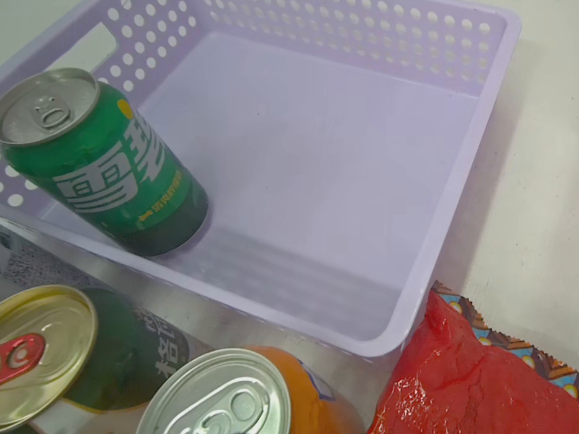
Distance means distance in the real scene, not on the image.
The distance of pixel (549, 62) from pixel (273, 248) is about 29.2 centimeters.
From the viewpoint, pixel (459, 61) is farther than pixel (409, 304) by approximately 11.4 centimeters.
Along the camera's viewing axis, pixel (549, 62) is 33.4 centimeters out.
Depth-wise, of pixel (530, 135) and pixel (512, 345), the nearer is pixel (512, 345).
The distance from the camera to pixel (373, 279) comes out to 28.7 centimeters.
